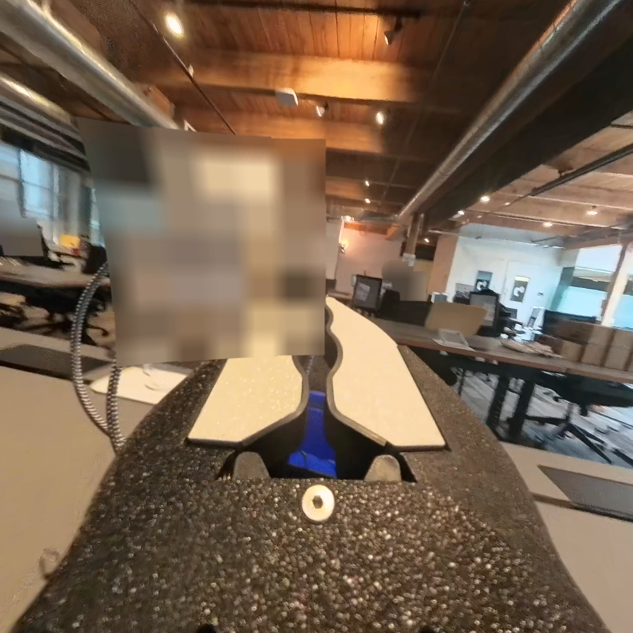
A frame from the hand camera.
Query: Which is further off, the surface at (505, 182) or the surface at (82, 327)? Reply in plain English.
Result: I think the surface at (505, 182).
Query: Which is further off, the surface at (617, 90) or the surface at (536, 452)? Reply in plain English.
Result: I think the surface at (617, 90).
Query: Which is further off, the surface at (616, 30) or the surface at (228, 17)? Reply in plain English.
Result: I think the surface at (228, 17).
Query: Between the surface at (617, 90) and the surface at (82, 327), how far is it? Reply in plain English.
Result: About 4.52 m apart.
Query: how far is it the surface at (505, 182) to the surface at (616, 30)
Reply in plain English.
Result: Looks like 1.27 m.
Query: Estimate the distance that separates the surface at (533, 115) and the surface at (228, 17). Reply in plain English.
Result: 3.17 m or so.
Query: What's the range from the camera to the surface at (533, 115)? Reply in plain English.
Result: The camera is 2.58 m from the surface at (533, 115).
